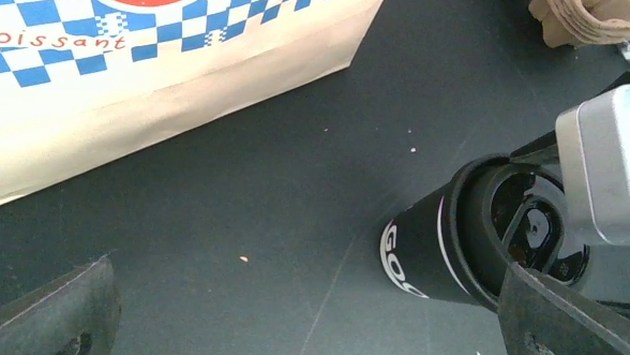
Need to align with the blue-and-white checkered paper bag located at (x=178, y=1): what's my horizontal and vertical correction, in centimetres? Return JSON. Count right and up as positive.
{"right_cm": -5.7, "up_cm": 4.9}
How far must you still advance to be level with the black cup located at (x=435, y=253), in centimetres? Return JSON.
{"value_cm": 10.8}
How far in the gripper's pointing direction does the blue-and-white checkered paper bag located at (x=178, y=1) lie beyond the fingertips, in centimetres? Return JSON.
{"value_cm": 11.3}
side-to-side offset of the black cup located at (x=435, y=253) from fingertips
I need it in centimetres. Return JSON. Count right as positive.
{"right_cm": 6.7}
